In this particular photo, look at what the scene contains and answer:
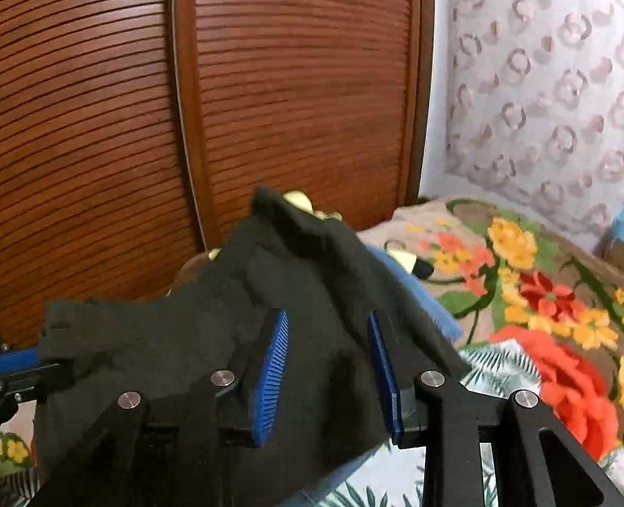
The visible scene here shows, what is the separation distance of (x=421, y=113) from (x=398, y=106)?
0.21 metres

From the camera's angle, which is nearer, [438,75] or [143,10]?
[143,10]

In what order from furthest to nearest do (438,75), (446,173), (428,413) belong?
1. (446,173)
2. (438,75)
3. (428,413)

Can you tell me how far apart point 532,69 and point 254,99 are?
1.50 meters

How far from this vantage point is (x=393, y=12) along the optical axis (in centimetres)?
71.3

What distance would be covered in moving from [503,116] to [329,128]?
125.5 centimetres

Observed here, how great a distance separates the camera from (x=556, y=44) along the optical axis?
96.3 centimetres

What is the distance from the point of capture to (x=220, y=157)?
26.45 inches

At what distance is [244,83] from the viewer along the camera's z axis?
2.008 feet

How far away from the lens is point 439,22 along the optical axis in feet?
4.63

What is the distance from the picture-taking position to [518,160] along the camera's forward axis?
1.44 metres

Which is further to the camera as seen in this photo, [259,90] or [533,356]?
[259,90]

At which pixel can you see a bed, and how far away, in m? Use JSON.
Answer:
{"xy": [586, 325], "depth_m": 0.560}

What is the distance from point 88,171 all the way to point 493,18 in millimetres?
1946

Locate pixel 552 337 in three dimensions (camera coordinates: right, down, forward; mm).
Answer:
(543, 199, 552)

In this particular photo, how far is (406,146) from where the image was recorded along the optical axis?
40.17 inches

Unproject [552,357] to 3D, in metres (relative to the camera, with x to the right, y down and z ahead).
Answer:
(0.503, 0.229, 0.502)

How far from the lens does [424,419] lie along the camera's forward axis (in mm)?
65
